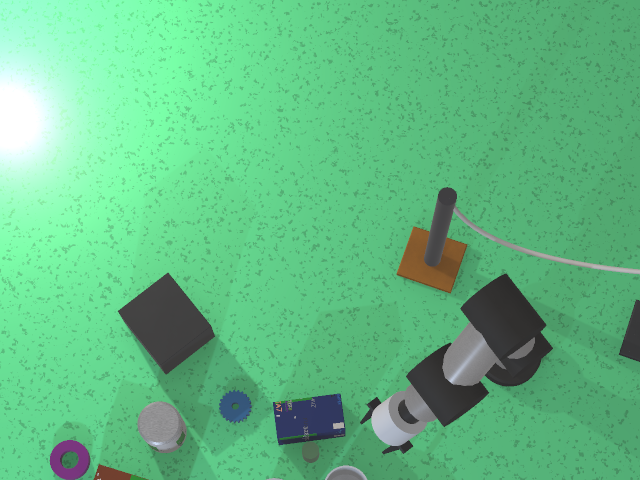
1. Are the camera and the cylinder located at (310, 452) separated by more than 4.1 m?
No
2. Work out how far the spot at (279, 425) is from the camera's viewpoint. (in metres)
Approx. 2.65 m
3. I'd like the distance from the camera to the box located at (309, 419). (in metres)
Approx. 2.65 m
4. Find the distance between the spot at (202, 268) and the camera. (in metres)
Approx. 2.80 m
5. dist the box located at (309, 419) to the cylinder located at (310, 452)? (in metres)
Approx. 0.06 m
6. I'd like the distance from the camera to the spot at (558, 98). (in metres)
Approx. 2.88 m
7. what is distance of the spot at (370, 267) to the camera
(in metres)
Approx. 2.80 m
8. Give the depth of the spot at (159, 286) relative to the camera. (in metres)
Approx. 2.70 m
